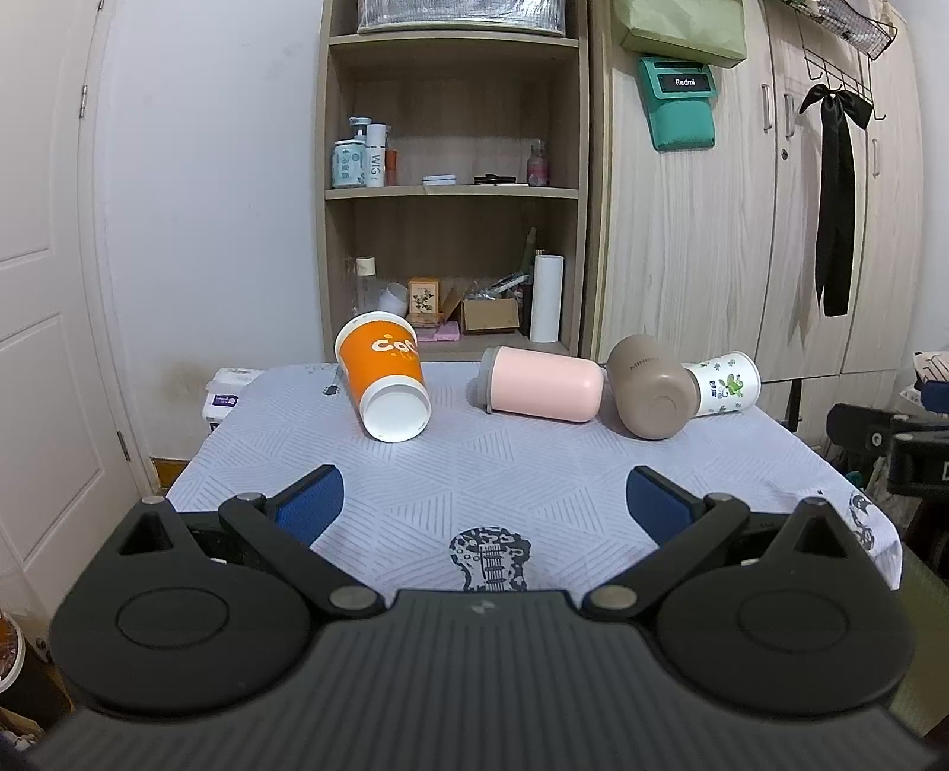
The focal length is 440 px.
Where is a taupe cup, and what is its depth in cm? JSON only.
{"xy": [653, 392], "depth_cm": 35.8}
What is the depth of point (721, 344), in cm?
79.7
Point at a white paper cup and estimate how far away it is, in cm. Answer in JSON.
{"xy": [729, 381], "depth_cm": 40.1}
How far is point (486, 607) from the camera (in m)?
0.058
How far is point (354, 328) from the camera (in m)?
0.439
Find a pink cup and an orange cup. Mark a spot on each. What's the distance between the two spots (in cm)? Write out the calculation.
Pink cup: at (538, 384), depth ≈ 39.9 cm
Orange cup: at (377, 349), depth ≈ 39.5 cm
Difference across the image ≈ 14.9 cm
Depth difference = 39.9 - 39.5 = 0.4 cm
Total distance = √(difference across the image² + depth difference²) = √(14.9² + 0.4²) = 14.9 cm
